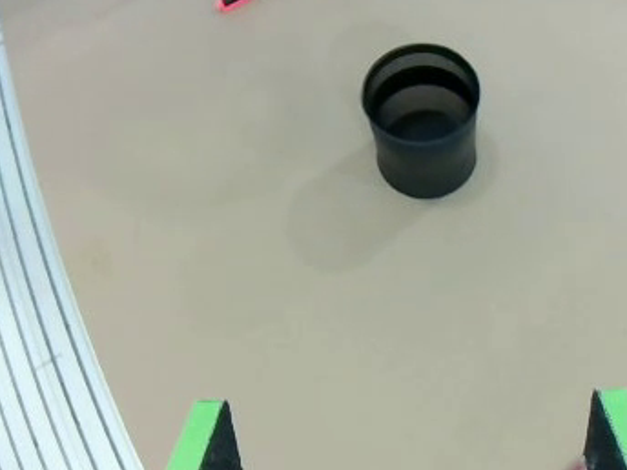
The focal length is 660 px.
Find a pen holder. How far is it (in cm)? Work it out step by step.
Position in the image: (420, 97)
Endpoints: (421, 44), (421, 197)
Size in the image = 197 - 44 = 153 px
True size: about 12.0 cm
Distance = focal length * true size / size in the image = 660 * 12.0 / 153 = 51.8 cm
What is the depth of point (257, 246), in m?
0.527
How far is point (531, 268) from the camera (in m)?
0.503
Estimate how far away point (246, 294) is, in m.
0.514
